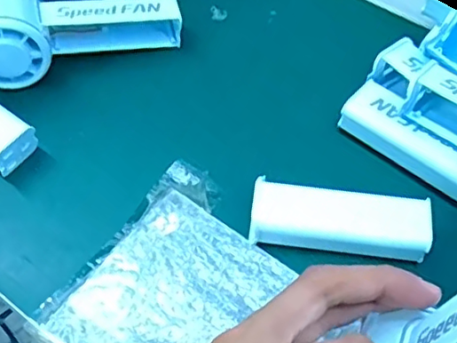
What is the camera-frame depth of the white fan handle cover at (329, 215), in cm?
33.3
